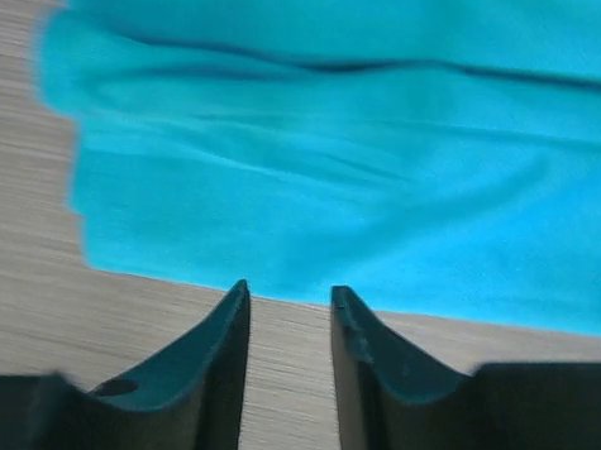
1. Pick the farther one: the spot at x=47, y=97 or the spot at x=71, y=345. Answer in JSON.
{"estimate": "spot at x=71, y=345"}
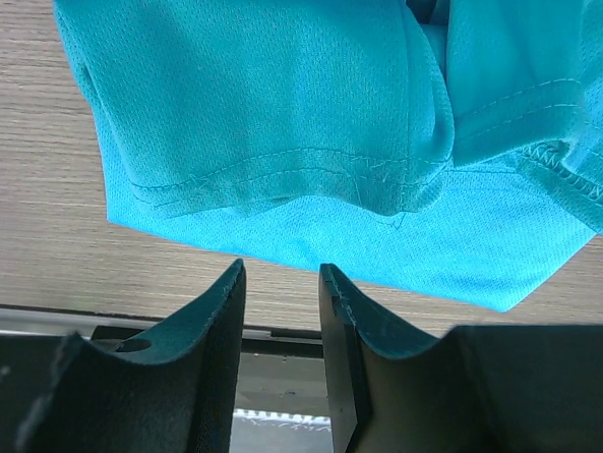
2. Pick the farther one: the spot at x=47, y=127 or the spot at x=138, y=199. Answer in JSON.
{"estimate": "spot at x=47, y=127"}
